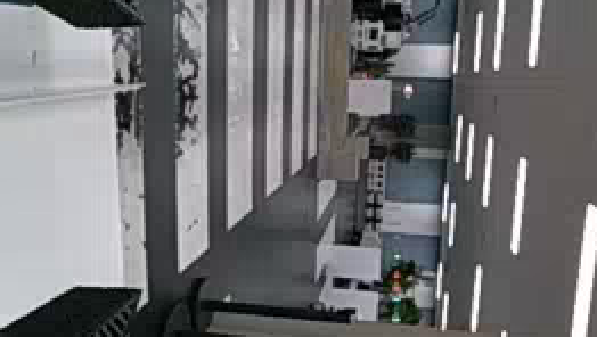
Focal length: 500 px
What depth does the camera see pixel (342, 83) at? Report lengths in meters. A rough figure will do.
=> 7.60 m
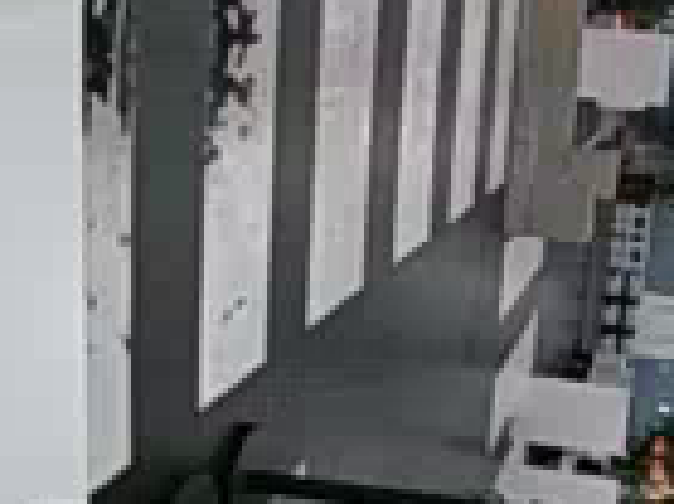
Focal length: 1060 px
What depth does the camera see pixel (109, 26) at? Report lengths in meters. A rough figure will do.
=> 2.14 m
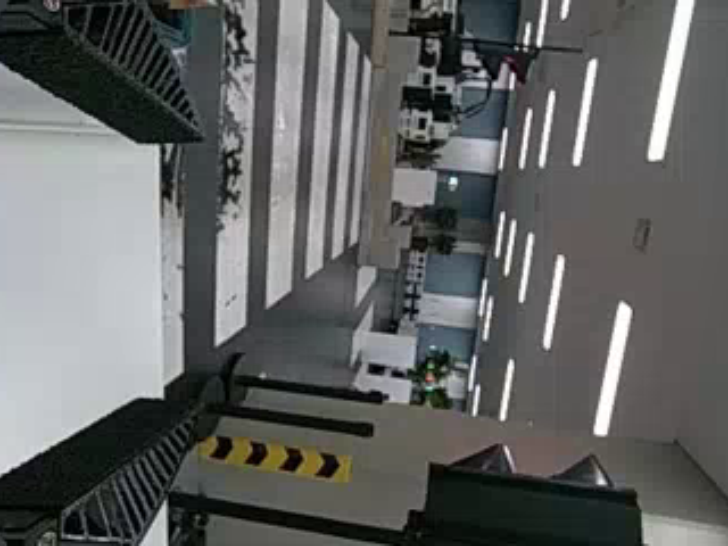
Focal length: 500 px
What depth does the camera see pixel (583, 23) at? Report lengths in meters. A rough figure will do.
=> 6.47 m
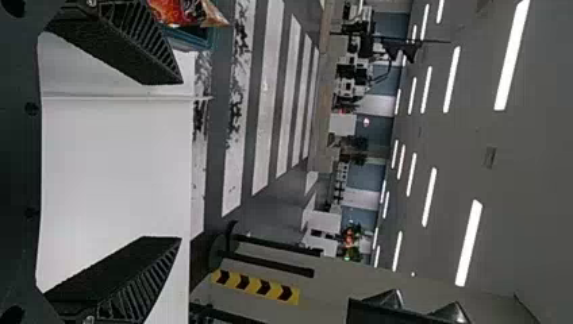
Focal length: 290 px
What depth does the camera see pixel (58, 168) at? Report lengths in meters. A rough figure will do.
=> 0.36 m
